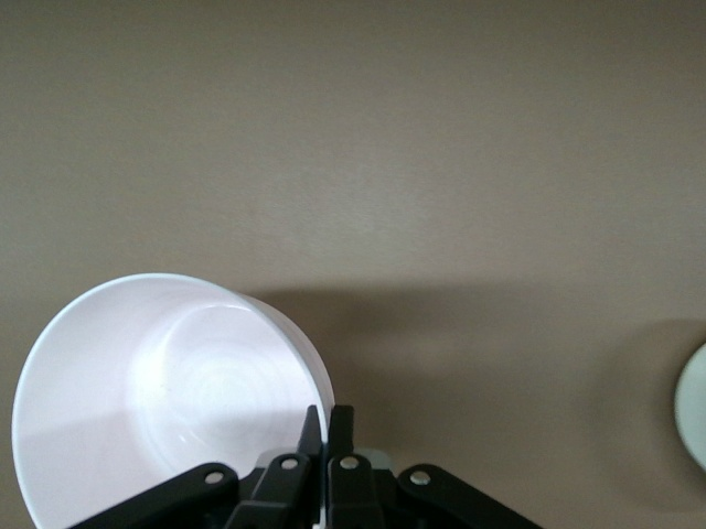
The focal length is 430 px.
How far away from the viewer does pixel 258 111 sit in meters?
0.255

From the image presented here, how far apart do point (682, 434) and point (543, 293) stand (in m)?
0.117

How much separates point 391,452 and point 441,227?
0.140 meters

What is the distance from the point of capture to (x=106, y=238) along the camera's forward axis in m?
0.257

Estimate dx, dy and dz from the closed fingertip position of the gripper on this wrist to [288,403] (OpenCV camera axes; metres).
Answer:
(-0.018, -0.005, 0.016)

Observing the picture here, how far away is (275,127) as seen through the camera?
25.5 cm

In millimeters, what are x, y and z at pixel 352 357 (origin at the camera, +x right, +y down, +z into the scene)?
(-2, 53, 259)

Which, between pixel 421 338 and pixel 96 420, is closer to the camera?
pixel 96 420

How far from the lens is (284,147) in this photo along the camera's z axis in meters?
0.255

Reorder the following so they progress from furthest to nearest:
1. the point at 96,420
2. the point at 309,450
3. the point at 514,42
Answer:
the point at 514,42, the point at 96,420, the point at 309,450

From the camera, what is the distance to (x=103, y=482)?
0.167 metres

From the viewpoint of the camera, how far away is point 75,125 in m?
0.255

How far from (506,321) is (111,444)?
212 millimetres

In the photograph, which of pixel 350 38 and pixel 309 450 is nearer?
pixel 309 450

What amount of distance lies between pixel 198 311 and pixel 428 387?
146 mm

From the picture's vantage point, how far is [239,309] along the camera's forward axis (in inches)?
7.05

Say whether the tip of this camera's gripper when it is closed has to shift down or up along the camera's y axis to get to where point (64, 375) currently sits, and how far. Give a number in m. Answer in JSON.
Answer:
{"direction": "up", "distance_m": 0.023}

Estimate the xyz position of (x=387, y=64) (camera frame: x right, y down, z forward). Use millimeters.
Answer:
(19, -122, 254)

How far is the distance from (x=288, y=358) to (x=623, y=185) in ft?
0.727

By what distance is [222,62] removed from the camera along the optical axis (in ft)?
0.834

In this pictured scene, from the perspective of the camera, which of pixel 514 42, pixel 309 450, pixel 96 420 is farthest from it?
pixel 514 42

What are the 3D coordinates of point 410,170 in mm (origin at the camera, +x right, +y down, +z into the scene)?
(33, -59, 255)

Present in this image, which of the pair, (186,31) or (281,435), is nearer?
(281,435)

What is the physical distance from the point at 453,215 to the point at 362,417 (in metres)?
0.134

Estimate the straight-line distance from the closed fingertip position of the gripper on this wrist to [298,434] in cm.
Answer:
2.3

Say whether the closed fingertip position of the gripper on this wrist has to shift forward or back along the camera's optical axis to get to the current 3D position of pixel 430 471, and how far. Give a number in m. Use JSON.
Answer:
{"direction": "back", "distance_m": 0.053}

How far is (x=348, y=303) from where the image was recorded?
0.846 feet
